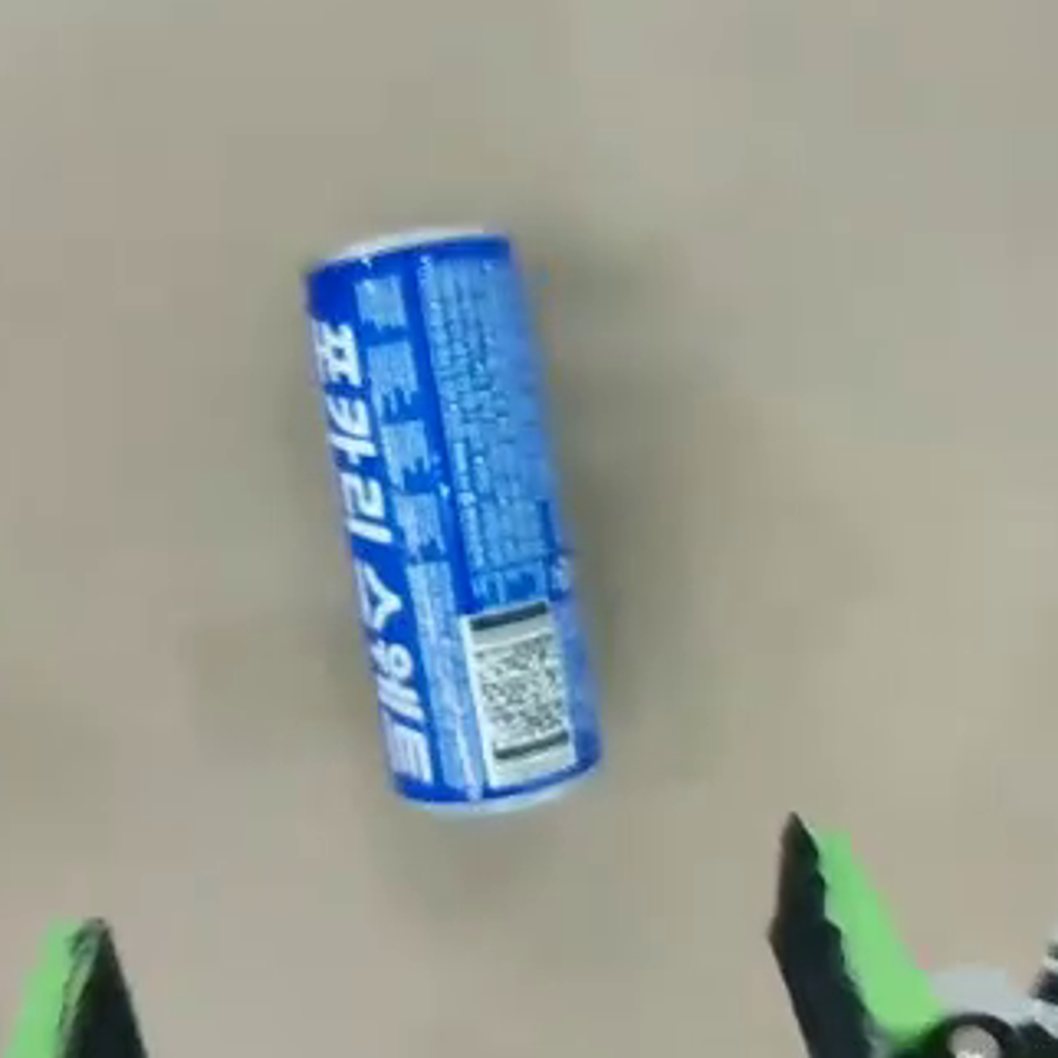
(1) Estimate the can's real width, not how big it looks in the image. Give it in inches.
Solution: Edge to edge, the can spans 2 inches.
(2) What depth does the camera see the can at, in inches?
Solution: From where the picture was taken, the can is about 10 inches away.
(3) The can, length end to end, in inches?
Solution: End to end, the can spans about 5 inches.
